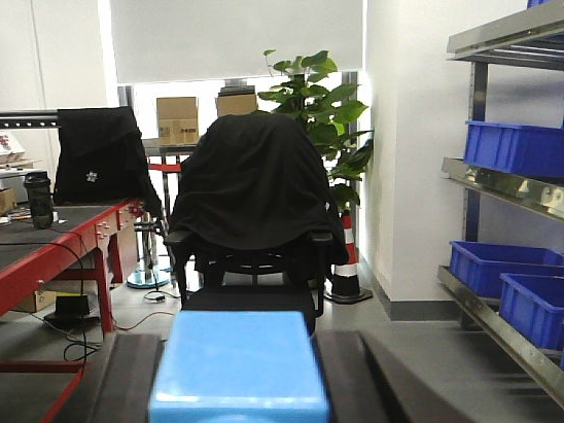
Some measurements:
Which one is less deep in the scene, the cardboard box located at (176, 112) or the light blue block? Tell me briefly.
That would be the light blue block.
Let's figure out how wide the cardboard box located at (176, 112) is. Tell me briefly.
22 cm or so.
